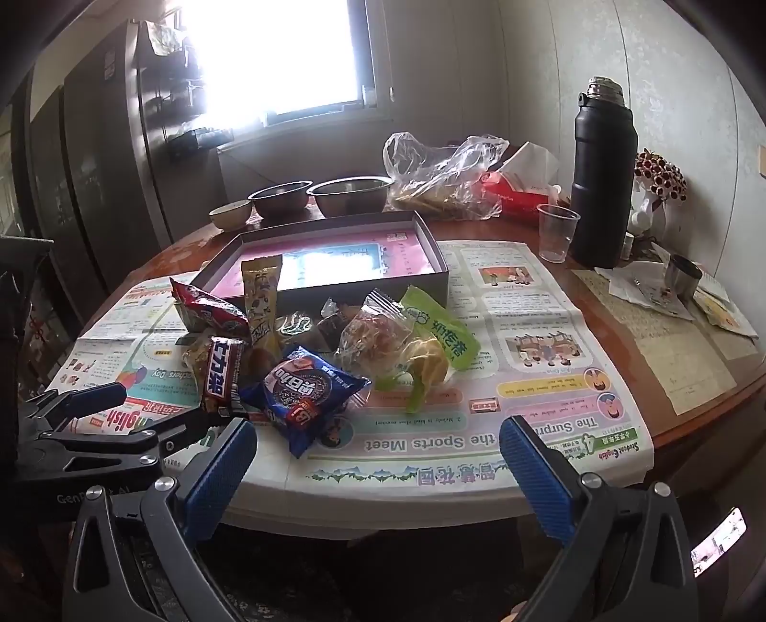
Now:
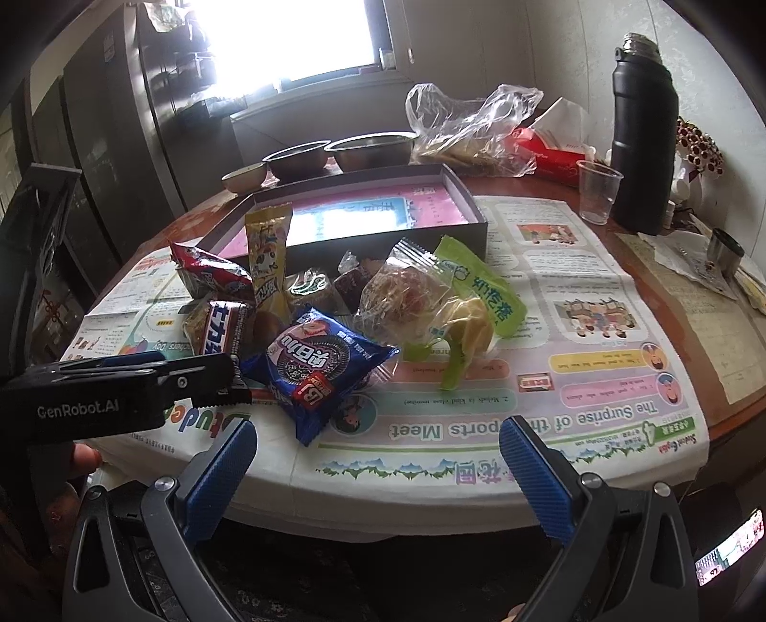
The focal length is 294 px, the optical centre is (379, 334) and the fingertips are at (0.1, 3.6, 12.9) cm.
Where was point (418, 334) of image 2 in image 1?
[387, 369]
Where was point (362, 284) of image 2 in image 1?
[341, 328]
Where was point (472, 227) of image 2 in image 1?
[435, 276]
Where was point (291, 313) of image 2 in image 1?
[282, 350]
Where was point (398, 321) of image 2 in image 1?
[370, 358]
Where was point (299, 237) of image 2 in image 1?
[286, 283]
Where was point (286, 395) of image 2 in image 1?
[281, 417]
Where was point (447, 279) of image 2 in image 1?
[409, 324]
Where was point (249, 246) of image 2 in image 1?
[245, 290]
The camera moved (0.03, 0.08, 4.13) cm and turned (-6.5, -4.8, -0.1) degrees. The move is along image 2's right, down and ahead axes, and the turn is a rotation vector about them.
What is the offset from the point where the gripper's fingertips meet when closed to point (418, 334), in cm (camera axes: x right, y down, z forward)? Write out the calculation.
In image 1: (387, 369)
Lens distortion: small
Corrected for the turn = (387, 369) rotated by (6.5, 4.8, 0.1) degrees = (412, 336)
Parallax in x = 412 - 418 = -6 px, too small to triangulate
Estimated depth: about 16.7 cm
Right of the camera = (x - centre x) * depth / focal length = (418 - 379) * 16.7 / 294 = 2.2 cm
Down from the camera = (y - centre y) * depth / focal length = (334 - 334) * 16.7 / 294 = 0.0 cm
From the fingertips = (right, down, depth) - fingertips = (2.2, 0.0, 16.7) - (0.1, 3.6, 12.9) = (2.1, -3.6, 3.8) cm
Between the fingers? no
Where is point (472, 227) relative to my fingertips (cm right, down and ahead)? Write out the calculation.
In image 1: (435, 276)
Lens distortion: too large to triangulate
Estimated depth: about 21.3 cm
Right of the camera: about 7.3 cm
Down from the camera: about -8.5 cm
From the fingertips = (right, down, depth) - fingertips = (7.3, -8.5, 21.3) - (0.1, 3.6, 12.9) = (7.2, -12.1, 8.4) cm
Between the fingers? no
